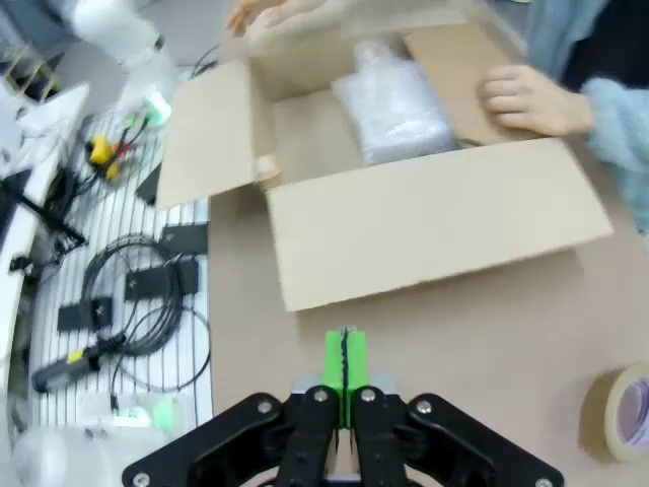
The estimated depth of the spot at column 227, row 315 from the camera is 41.0 centimeters.
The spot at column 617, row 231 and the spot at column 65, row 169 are 109.7 centimeters apart.
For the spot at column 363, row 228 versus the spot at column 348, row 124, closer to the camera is the spot at column 363, row 228.
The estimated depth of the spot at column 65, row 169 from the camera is 70.3 centimeters.
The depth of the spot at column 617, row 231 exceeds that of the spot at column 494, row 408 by 5.8 centimeters.
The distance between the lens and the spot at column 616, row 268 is 36.8 centimeters.
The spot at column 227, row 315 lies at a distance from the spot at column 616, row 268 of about 50.3 centimeters.
